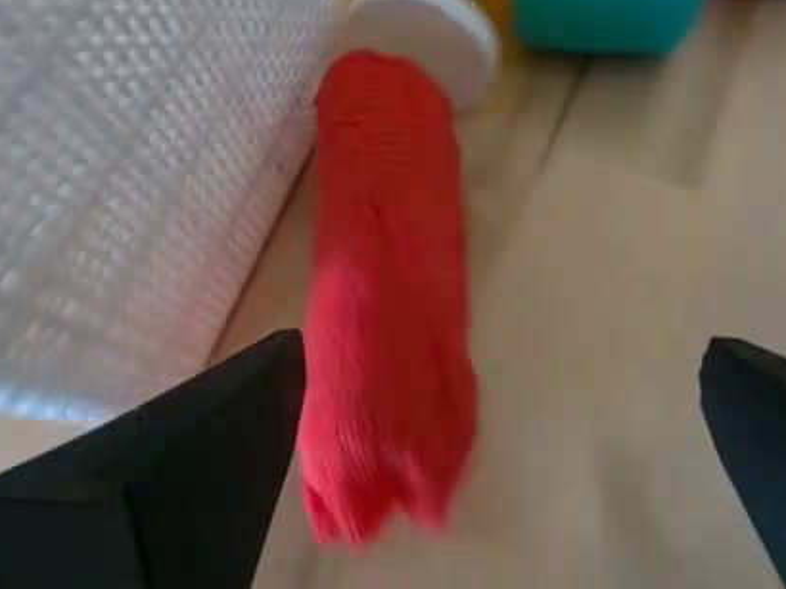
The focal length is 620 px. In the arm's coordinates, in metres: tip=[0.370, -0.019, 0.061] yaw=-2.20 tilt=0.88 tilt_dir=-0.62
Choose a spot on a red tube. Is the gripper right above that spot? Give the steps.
Red tube: at (388, 344)
Spot straight below the gripper: (487, 440)
Error right in the image ≈ -0.023 m
Error up in the image ≈ 0.011 m
Image right, in the arm's axes = (cos(yaw), sin(yaw)) = (cos(-2.20), sin(-2.20)) = (-0.589, -0.808)
Image up, in the arm's axes = (-sin(yaw), cos(yaw)) = (0.808, -0.589)
Move = error right · image right + error up · image up = -0.023 · (-0.589, -0.808) + 0.011 · (0.808, -0.589) = (0.022, 0.012) m
Target = tip + move = (0.370, -0.019) + (0.022, 0.012) = (0.392, -0.007) m
Distance to move = √(0.022² + 0.012²) = 0.025 m
Lined up (within 0.02 m)? 0.025 ≥ 0.02, so no
